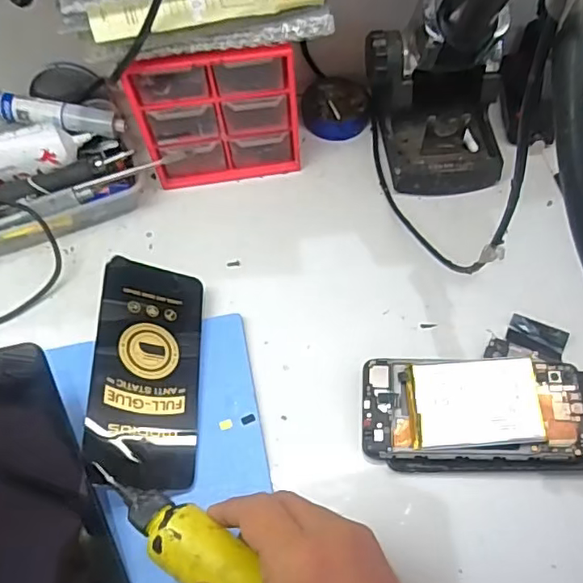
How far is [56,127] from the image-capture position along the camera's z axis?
0.48 meters

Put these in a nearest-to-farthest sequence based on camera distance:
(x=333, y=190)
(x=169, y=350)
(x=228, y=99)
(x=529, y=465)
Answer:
(x=529, y=465)
(x=169, y=350)
(x=228, y=99)
(x=333, y=190)

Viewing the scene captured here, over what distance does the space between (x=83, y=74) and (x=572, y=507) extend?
1.732 ft

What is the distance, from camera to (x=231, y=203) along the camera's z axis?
0.51m

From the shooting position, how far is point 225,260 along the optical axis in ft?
1.56

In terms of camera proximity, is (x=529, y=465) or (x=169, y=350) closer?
(x=529, y=465)

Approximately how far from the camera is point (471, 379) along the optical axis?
384 millimetres

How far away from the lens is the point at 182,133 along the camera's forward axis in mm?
491

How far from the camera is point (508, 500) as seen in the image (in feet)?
1.15

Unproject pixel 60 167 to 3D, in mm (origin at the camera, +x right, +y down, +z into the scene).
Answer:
(-180, -96, 487)

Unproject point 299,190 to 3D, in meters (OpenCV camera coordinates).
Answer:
(0.011, -0.088, 0.512)

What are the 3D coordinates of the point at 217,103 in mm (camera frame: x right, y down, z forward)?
(-54, -143, 463)

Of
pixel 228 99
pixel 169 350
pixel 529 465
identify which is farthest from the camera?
pixel 228 99

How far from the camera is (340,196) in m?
0.51

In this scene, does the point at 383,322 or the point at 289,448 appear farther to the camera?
the point at 383,322

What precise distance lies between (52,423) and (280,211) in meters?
0.26

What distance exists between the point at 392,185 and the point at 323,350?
17.3 cm

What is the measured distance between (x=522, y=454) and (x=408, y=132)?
1.022 ft

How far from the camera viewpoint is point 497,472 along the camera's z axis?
35.8 cm

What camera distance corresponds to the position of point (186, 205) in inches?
20.27

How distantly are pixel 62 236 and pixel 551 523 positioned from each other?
1.422ft

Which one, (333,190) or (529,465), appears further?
(333,190)

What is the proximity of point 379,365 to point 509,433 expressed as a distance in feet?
0.34
